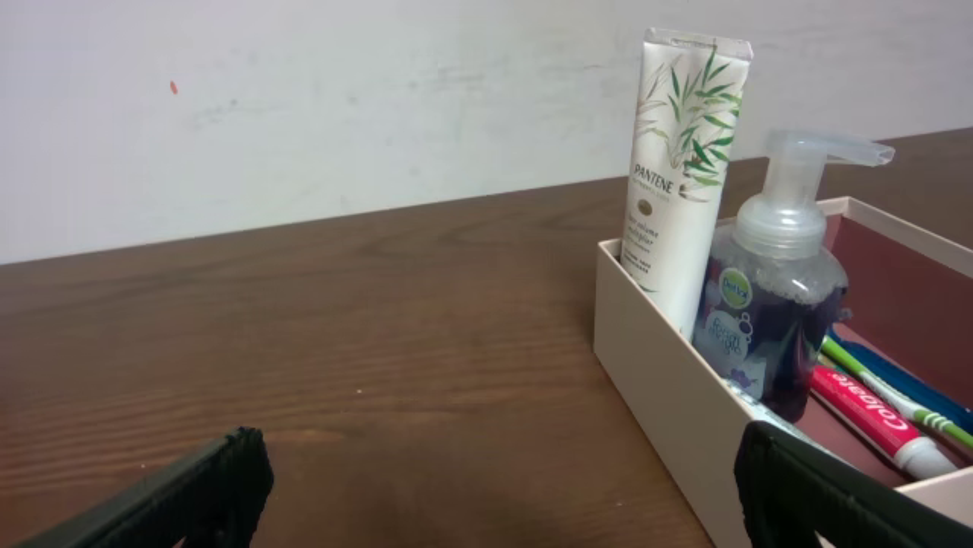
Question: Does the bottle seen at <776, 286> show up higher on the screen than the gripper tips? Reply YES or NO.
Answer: YES.

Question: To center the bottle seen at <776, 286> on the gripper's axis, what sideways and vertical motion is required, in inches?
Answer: Shift 5.8 inches to the right and 1.8 inches down.

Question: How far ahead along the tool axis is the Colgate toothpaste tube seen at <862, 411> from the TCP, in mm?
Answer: About 143 millimeters, forward only.

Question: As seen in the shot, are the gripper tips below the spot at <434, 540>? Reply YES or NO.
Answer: NO.

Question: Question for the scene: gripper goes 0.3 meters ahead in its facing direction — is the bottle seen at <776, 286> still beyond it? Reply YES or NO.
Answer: NO.

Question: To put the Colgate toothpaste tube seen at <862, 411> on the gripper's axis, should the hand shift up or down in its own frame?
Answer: The gripper should go down.

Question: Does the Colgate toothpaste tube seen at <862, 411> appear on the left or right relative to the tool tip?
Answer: Confirmed: right.

